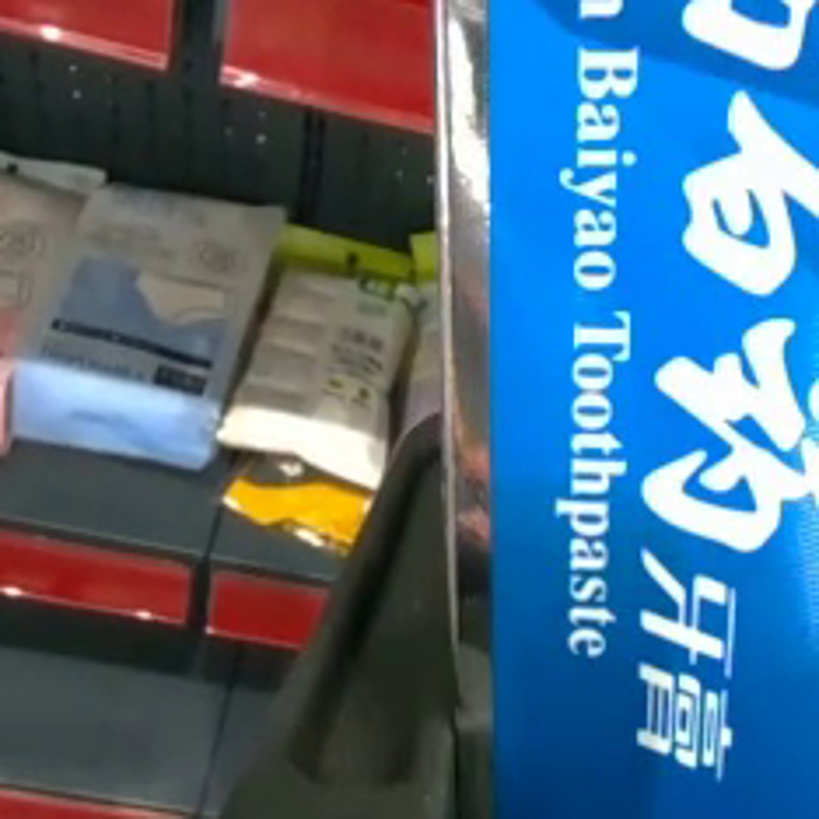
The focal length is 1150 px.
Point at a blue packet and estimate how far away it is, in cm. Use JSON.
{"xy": [131, 358], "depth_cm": 69.2}
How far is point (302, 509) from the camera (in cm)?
70.8
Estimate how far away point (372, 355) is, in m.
0.747
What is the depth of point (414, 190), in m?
0.815
